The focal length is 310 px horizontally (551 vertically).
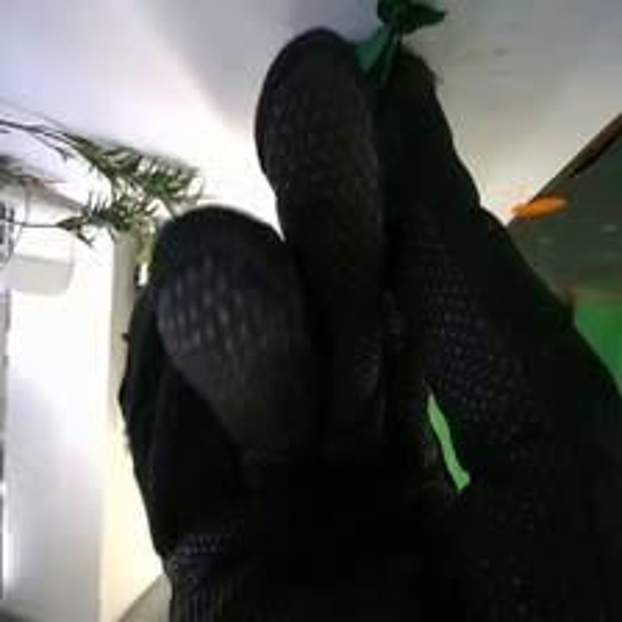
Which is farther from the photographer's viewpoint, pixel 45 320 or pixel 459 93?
pixel 45 320

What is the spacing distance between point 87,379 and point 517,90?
3.358m

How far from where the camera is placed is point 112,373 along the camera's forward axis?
2.788m

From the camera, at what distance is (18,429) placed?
9.067 ft

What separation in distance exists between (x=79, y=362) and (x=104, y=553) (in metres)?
0.965

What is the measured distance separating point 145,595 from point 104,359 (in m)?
1.439

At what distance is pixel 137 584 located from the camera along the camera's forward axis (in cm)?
304.6

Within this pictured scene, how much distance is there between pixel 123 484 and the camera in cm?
289.0

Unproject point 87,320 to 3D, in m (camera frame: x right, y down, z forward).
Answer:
(-2.001, 0.058, 2.745)

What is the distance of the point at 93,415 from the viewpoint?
2.716 meters

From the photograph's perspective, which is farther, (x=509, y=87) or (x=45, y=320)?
(x=45, y=320)

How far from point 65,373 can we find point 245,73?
11.273 feet

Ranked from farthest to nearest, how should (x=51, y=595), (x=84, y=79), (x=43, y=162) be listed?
(x=51, y=595) → (x=43, y=162) → (x=84, y=79)

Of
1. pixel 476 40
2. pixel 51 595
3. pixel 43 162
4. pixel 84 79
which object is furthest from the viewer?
pixel 51 595

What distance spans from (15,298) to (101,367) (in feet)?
2.959

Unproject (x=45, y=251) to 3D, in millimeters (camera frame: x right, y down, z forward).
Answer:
(-2247, -272, 2601)

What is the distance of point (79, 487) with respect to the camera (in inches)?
106.23

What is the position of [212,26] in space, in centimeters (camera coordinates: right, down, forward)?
(-2.9, -4.5, 8.8)

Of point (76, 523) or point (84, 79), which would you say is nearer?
point (84, 79)

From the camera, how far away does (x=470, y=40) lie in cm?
8.7

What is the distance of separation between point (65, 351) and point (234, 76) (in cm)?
342.9

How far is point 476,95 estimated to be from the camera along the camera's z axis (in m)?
0.106

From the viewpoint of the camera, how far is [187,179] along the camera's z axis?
0.173 m
